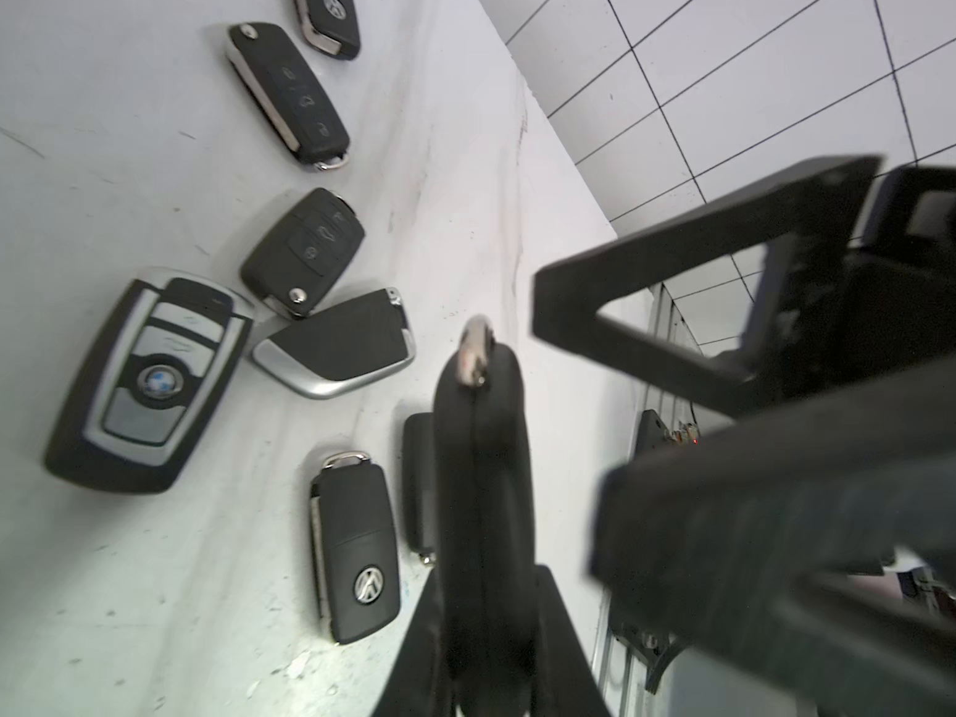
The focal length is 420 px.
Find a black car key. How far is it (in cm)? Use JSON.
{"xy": [273, 70], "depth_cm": 19.6}
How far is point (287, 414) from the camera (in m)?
0.18
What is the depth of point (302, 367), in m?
0.17
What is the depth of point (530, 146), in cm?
39.4
